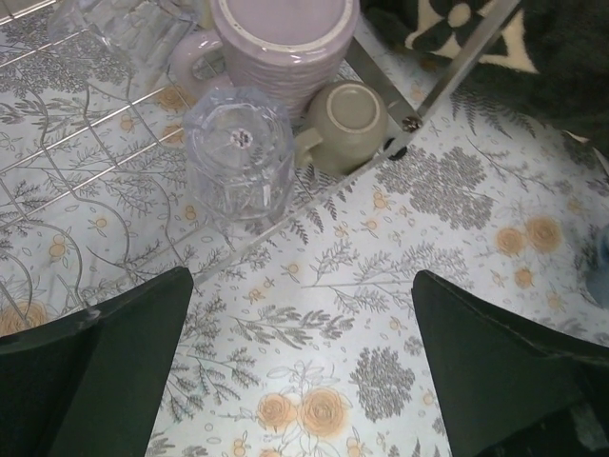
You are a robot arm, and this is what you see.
<question>Keeping the light blue mug at (595, 285) visible while masking the cup, from which side of the image should a card slide in: left or right? Answer in JSON.</question>
<answer>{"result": "left"}</answer>
<question>To extend this photo's scene beyond the gripper, continuing away from the light blue mug at (595, 285), should I add canvas on the right or left edge? Answer in JSON.</question>
<answer>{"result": "left"}</answer>
<question>In 'the light blue mug at (595, 285) is ___ the camera than the lilac mug at (284, 47)', which phrase, closer to or farther from, would make the sentence right? Answer in JSON.</question>
<answer>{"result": "farther from"}</answer>
